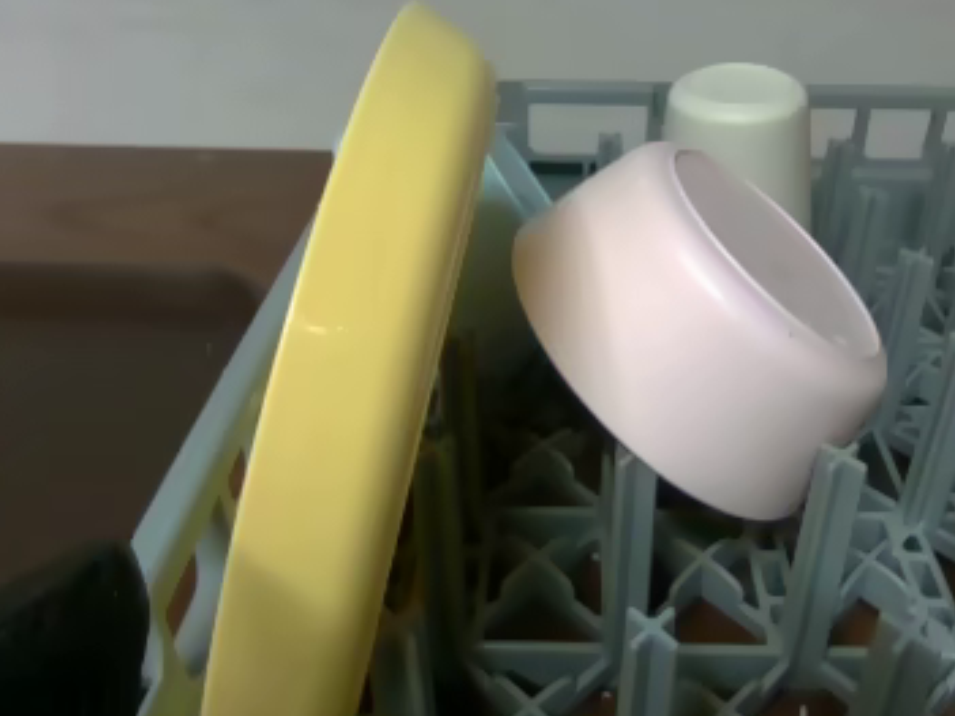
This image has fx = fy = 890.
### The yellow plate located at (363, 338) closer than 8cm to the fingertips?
yes

